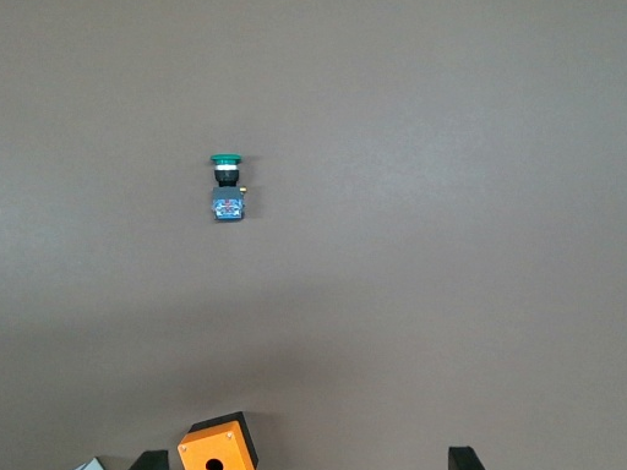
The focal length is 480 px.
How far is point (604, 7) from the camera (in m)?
0.572
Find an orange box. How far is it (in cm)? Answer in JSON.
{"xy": [217, 451], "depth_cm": 58.1}
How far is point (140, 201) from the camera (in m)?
0.599
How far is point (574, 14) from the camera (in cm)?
57.3
